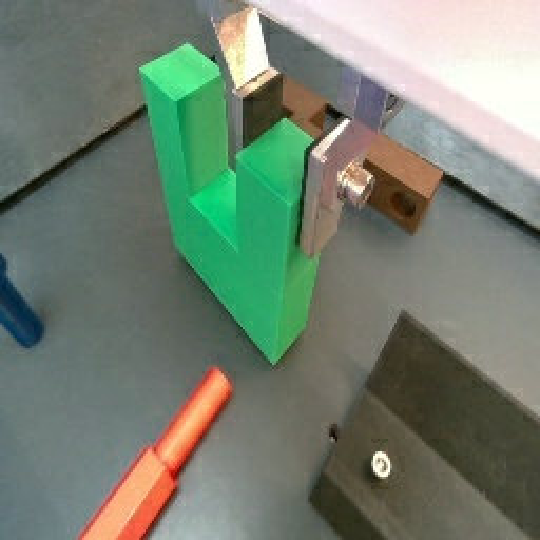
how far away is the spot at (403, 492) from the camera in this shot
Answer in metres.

About 0.168 m

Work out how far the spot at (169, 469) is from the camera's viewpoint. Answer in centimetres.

About 16.1 cm

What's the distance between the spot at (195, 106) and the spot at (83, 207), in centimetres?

About 14.4 cm

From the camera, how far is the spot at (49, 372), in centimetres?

About 19.9 cm

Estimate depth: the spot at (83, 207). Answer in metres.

About 0.264 m

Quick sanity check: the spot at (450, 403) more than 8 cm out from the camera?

Yes

